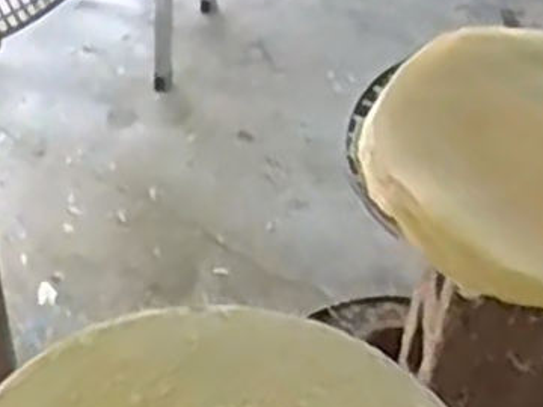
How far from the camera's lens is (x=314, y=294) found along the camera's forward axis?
6.395ft

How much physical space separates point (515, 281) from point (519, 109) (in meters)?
0.275

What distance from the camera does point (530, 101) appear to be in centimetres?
106.2

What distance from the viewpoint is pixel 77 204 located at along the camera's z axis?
2.137m

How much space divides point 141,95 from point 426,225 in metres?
1.660

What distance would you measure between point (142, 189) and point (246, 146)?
273 millimetres

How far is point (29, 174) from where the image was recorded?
7.231 ft

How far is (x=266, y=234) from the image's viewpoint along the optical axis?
2062 millimetres

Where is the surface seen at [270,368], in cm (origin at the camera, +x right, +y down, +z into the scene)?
(-0.1, 12.5, 77.6)

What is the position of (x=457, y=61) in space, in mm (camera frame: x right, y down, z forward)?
(193, -148, 1076)

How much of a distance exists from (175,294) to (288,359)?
1202 mm

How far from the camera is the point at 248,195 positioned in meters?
2.175

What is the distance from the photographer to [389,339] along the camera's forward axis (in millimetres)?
1342

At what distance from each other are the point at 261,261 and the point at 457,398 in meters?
0.968

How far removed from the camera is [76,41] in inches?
98.58

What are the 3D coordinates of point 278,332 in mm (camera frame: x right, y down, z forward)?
(5, 101, 806)

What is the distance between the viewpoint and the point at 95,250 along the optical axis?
199.4 cm

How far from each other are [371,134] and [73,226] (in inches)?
49.02
